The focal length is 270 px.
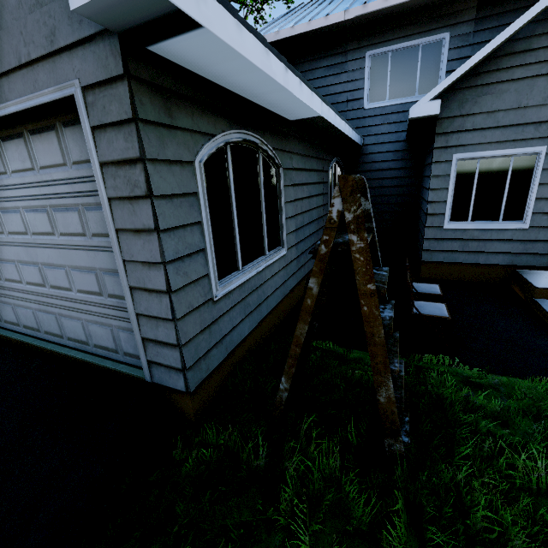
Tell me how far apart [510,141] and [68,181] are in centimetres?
662

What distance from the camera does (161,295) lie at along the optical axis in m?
2.27

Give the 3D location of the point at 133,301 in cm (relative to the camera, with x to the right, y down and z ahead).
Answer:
(-124, 25, 242)

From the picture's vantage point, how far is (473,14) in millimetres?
6578

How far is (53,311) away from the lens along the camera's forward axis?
10.9 ft

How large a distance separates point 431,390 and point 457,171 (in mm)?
4465

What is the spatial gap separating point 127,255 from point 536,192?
6.56m

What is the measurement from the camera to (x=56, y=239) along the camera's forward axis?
2826 mm

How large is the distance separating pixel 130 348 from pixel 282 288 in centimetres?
236

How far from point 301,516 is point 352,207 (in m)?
2.06

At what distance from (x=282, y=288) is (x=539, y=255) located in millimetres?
4927

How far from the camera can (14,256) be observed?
3.29 m

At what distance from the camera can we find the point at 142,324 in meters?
2.48

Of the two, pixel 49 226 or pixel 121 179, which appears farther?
pixel 49 226

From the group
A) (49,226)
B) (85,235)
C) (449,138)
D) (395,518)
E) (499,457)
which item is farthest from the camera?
(449,138)

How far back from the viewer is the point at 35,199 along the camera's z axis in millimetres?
2760

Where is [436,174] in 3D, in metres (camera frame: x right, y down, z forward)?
(3.18, -1.96, 5.37)

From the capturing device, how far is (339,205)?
180cm

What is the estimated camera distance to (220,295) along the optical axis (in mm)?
2828

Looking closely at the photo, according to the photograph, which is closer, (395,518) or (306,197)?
(395,518)

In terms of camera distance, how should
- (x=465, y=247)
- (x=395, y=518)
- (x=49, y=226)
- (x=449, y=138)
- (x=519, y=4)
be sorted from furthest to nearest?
(x=519, y=4) → (x=465, y=247) → (x=449, y=138) → (x=49, y=226) → (x=395, y=518)

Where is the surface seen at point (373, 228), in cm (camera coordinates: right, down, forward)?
(82, -38, 225)
